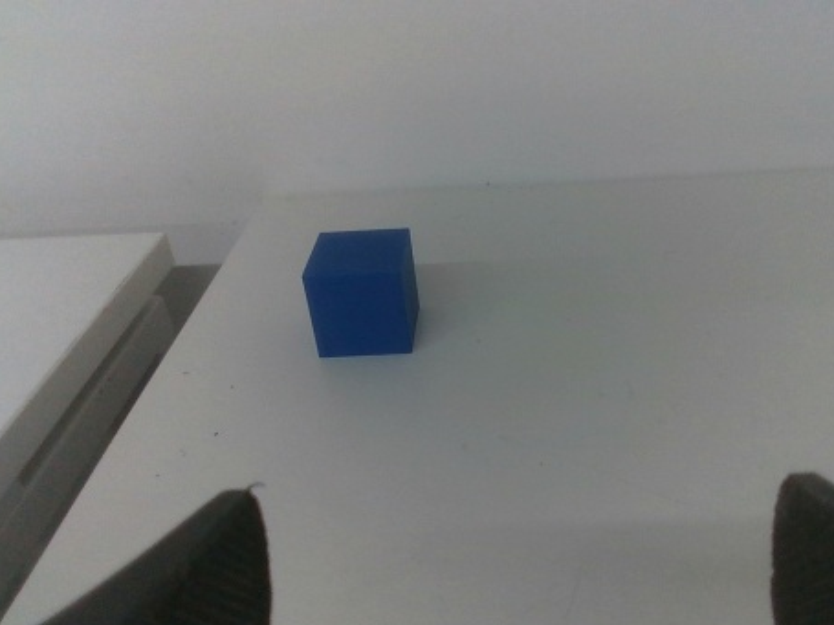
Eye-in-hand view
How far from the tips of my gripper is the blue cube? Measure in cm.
30.3

